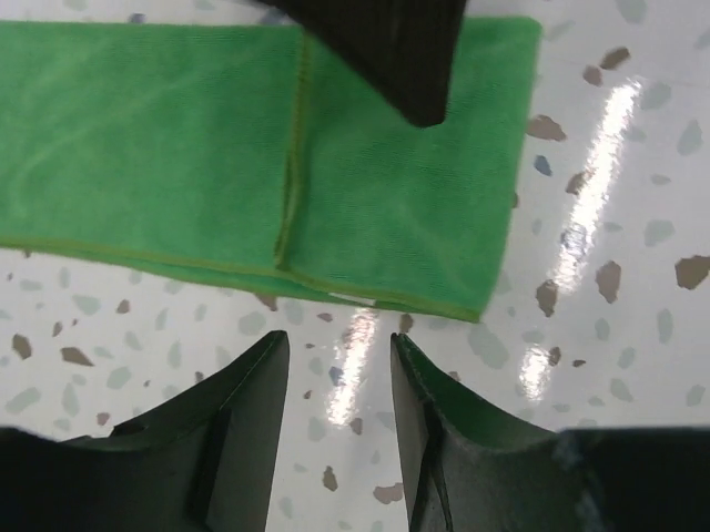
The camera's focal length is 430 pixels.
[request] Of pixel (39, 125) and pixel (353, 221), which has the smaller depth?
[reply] pixel (353, 221)
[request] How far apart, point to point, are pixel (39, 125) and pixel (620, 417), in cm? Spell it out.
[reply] forty centimetres
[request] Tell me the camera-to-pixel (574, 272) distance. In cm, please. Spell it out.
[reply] twenty-two centimetres
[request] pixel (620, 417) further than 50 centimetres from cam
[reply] no
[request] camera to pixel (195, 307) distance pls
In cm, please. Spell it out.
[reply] twenty-seven centimetres
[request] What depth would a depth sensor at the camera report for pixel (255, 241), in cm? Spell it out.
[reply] twenty-five centimetres
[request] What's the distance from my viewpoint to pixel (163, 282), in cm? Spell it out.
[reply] twenty-seven centimetres
